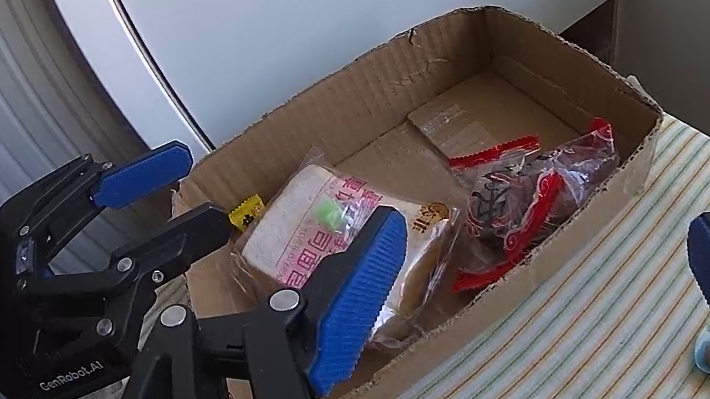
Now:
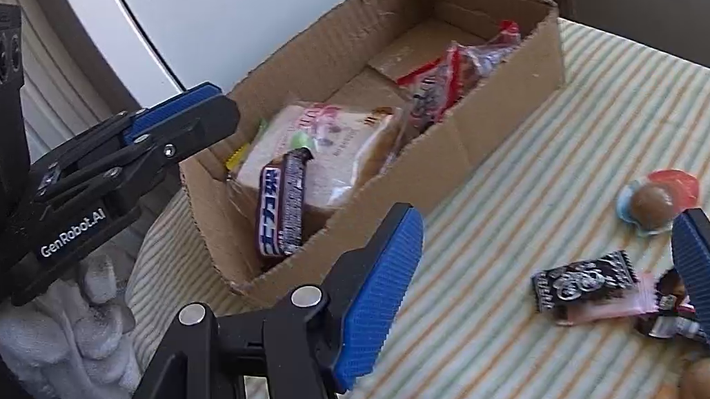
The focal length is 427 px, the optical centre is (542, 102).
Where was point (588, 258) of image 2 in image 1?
out of view
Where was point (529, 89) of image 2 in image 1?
[614, 205]
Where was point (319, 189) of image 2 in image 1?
hidden
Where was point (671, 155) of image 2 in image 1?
out of view
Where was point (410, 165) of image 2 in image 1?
[480, 310]
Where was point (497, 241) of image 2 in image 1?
[559, 377]
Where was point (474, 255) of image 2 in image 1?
[531, 390]
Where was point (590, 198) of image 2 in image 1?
[666, 337]
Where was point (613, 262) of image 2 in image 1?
out of view
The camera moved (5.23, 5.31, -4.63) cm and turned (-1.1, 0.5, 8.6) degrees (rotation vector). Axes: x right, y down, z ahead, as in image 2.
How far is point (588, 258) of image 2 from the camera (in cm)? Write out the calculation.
Same point in image 1: out of view, so can't triangulate
Depth by eye ≈ 21.5 cm
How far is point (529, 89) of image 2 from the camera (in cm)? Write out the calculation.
Same point in image 1: (614, 205)
Lens distortion: small
Corrected for the turn = (614, 205) rotated by (1.1, -0.5, -8.6) degrees = (624, 185)
Shift in y = 185 − 89 = 96 px
Pixels from centre = 185 − 102 = 83 px
Depth = (focal length × move down − pixels from centre × move ahead) ÷ shift = (427 × 5.31 − 83 × (-4.63)) ÷ 96 = (2267.37 − (-384.29)) ÷ 96 = 2651.66 ÷ 96 = 27.6 cm
